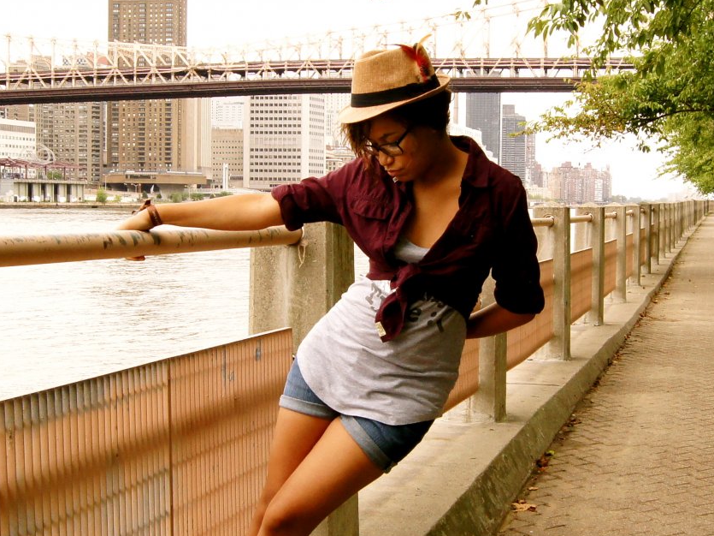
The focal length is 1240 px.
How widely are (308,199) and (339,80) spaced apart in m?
46.1

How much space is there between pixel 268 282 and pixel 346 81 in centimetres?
4443

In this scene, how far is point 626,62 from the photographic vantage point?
40094 millimetres

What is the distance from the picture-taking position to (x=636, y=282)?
1821cm

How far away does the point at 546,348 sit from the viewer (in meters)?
9.63

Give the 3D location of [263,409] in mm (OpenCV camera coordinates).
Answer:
(-258, 393, 3446)

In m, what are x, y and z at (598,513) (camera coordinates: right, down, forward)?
(1.12, 1.14, 5.71)

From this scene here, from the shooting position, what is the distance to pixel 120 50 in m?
60.7

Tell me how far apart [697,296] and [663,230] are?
26.2ft

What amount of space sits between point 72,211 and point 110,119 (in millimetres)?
38054

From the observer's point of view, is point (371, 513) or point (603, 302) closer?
point (371, 513)

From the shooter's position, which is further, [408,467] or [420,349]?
[408,467]

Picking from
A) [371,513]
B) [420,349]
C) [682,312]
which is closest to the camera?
[420,349]

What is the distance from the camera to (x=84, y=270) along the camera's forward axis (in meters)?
10.6

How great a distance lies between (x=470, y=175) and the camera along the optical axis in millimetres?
2727

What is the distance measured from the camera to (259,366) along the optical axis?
3401mm

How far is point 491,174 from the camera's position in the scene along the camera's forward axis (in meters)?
2.73

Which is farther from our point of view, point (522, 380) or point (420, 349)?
point (522, 380)

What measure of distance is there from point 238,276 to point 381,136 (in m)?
12.4

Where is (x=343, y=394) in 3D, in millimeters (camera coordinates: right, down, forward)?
(-30, 283, 2774)

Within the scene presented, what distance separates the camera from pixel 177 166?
3781 centimetres

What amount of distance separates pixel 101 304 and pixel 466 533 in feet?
20.7

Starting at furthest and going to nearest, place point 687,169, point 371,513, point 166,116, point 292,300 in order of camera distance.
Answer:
point 687,169 → point 166,116 → point 371,513 → point 292,300
